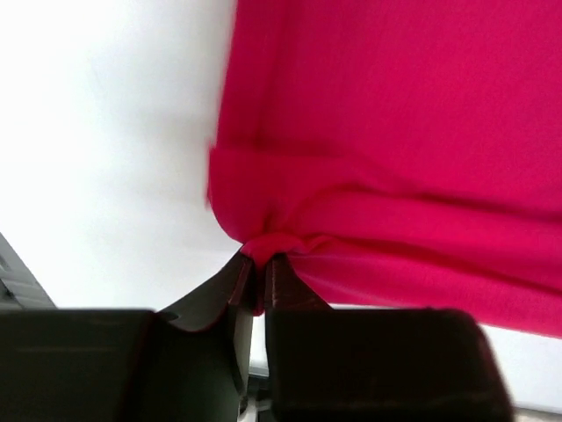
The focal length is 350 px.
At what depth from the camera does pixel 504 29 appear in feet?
0.361

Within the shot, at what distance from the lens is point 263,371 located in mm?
359

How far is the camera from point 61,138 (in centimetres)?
16.1

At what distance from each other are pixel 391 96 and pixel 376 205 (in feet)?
0.168

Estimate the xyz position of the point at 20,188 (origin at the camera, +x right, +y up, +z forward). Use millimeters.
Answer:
(-142, 14, 191)

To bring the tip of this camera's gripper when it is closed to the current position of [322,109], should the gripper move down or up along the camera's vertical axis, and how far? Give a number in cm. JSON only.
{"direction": "up", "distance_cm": 5.8}

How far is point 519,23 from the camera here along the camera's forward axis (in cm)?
10.8

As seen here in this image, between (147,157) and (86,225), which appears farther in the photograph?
(86,225)

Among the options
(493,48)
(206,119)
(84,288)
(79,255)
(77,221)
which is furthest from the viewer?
(84,288)

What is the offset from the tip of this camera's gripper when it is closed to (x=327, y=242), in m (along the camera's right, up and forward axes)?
(0.032, 0.003, 0.019)

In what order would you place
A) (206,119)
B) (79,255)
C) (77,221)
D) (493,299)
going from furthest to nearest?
(79,255)
(77,221)
(493,299)
(206,119)

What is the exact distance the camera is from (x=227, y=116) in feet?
0.462

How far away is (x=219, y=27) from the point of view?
11.6cm

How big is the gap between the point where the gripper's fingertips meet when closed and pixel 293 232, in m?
0.026

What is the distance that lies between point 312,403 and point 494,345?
0.059ft

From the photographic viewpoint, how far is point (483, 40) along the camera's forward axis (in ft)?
0.371

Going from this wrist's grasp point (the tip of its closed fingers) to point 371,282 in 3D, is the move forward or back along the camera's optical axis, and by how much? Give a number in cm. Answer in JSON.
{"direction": "forward", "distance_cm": 2.7}

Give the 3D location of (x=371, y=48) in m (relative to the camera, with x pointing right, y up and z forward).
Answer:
(0.034, 0.057, 0.118)

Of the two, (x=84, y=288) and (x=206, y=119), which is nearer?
(x=206, y=119)

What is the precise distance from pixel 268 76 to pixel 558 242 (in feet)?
0.498

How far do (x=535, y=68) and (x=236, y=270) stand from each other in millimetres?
122

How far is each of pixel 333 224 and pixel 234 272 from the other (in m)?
0.073

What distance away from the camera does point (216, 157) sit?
15.5cm

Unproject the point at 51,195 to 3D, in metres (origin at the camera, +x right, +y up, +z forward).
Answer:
(-0.125, 0.011, 0.192)

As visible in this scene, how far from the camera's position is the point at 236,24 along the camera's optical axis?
115mm

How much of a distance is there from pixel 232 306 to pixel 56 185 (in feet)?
0.498

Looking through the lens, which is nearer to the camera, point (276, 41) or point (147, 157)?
point (276, 41)
